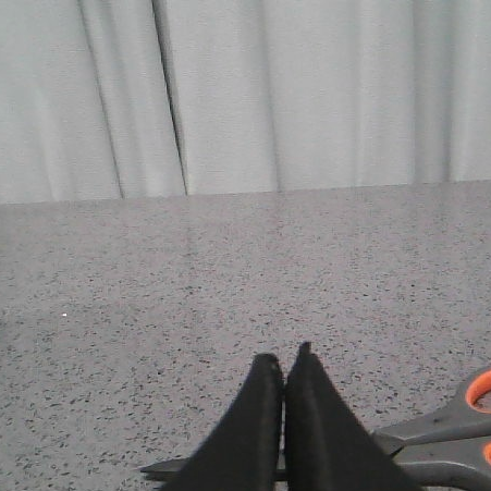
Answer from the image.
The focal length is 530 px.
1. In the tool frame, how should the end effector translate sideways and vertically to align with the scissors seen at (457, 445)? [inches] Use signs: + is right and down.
+2.8, +3.3
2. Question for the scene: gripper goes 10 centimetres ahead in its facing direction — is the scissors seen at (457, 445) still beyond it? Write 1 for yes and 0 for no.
0
